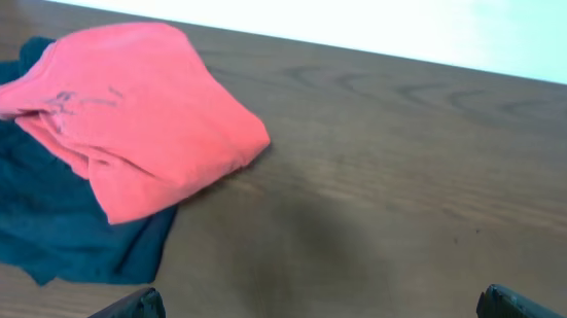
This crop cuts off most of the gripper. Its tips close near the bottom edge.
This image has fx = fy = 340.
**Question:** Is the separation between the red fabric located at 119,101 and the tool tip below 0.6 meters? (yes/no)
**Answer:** yes

